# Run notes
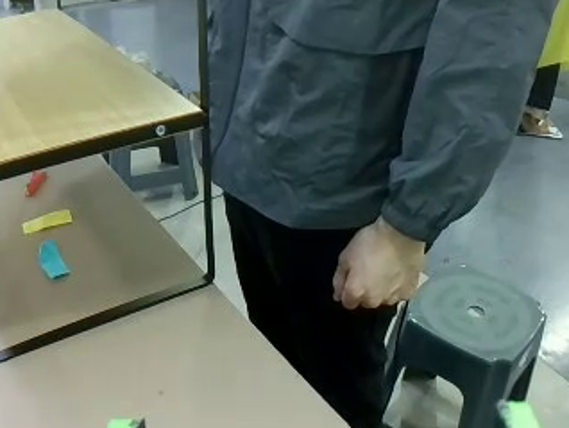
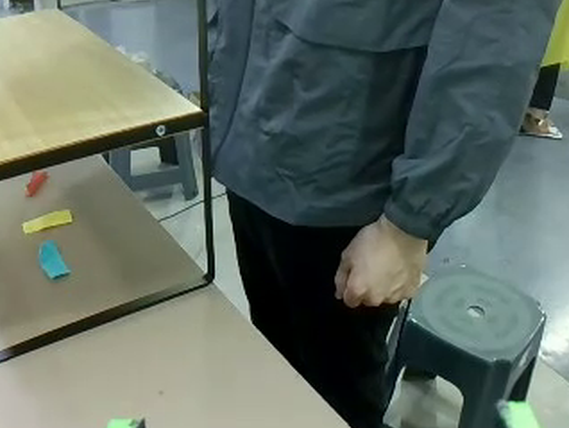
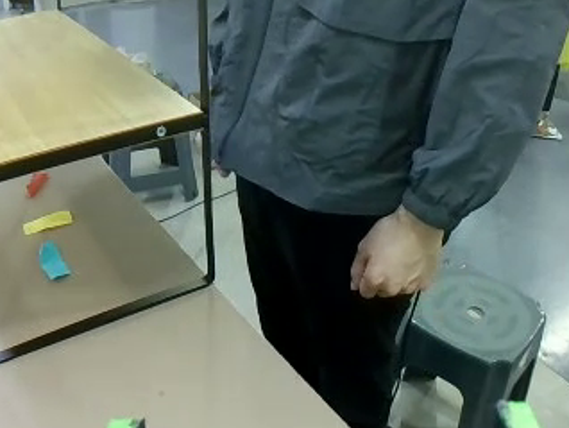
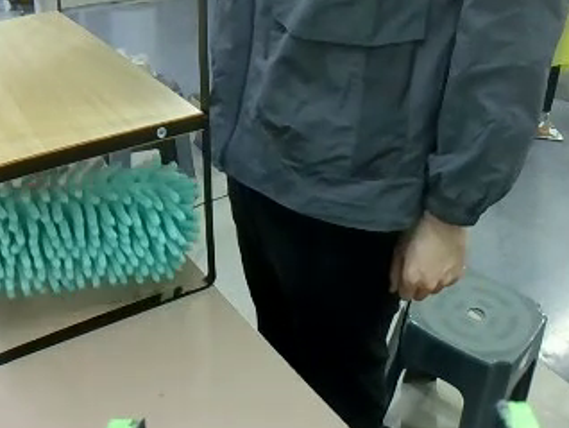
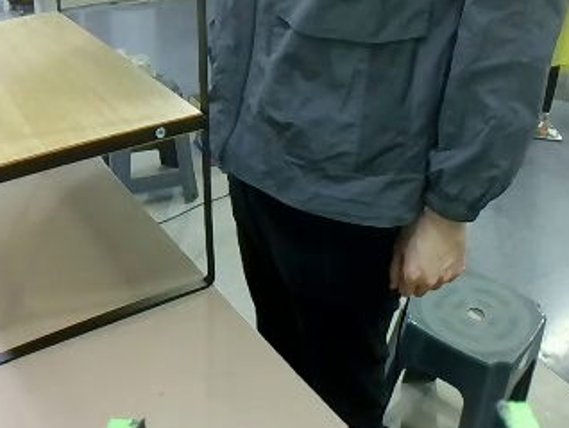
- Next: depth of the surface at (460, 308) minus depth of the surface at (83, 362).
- Roughly 78.8 cm
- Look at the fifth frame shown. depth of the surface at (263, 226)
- Roughly 83.7 cm
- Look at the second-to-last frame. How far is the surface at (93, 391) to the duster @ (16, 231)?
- Roughly 13.3 cm
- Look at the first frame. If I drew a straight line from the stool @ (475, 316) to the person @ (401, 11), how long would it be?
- Roughly 82.4 cm
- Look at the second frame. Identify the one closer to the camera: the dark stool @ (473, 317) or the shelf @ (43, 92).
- The shelf
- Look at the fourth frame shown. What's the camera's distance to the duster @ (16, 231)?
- Roughly 46.1 cm
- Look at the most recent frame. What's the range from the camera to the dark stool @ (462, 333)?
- Roughly 119.4 cm
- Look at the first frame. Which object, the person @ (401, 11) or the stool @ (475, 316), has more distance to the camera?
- The stool
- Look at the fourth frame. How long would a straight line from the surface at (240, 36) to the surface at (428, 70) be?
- Roughly 23.9 cm
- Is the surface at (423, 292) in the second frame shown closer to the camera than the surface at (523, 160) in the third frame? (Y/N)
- Y
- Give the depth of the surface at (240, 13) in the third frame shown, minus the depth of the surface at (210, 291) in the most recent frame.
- 15.0 cm
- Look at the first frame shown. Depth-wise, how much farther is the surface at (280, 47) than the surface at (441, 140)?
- Roughly 9.3 cm
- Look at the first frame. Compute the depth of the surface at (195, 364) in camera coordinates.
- Roughly 47.8 cm
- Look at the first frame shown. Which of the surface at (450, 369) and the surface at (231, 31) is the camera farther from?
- The surface at (450, 369)
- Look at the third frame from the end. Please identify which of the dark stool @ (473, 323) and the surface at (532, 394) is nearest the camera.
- The dark stool @ (473, 323)
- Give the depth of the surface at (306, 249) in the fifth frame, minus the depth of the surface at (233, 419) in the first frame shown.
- 33.9 cm
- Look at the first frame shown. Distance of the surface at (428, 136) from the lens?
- Roughly 54.5 cm
